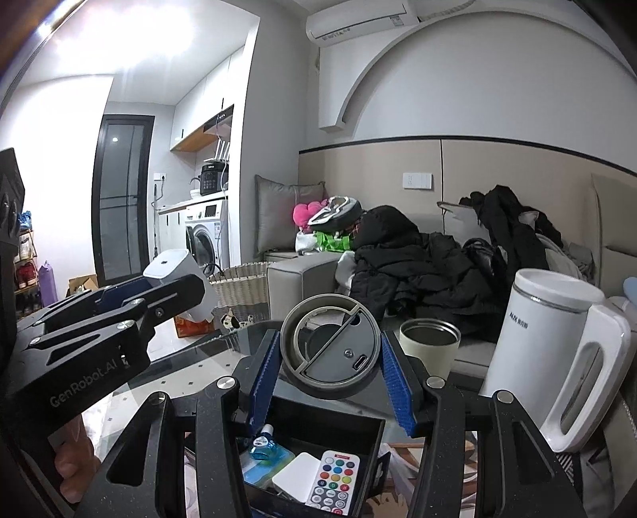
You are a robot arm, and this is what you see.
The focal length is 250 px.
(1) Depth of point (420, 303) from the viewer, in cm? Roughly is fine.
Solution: About 79 centimeters.
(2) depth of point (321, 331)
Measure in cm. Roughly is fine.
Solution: About 12 centimeters.
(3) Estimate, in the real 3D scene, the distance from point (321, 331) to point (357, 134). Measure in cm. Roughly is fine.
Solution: About 162 centimeters.
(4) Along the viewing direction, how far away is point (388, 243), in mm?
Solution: About 1026 millimeters.
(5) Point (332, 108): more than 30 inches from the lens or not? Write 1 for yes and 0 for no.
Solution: 1
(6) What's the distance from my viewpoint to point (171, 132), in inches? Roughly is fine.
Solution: About 88 inches.
